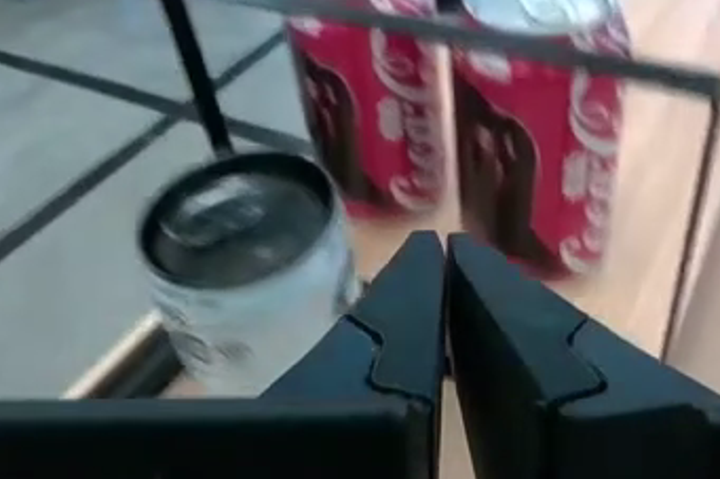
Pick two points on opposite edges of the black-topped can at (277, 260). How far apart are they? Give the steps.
Physical span ≈ 5.2 cm
Opposite edges: (157, 306), (347, 235)
Span in pixels = sqrt((347 - 157)^2 + (306 - 235)^2) = 203 px
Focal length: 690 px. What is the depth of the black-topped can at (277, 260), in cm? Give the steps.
Depth = focal length * physical span / span in pixels = 690 * 5.2 / 203 = 17.7 cm
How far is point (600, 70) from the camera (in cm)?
18.3
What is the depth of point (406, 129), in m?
0.30
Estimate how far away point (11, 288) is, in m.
1.56
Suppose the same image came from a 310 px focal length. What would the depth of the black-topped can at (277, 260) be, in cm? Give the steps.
Depth = focal length * physical span / span in pixels = 310 * 5.2 / 203 = 7.9 cm
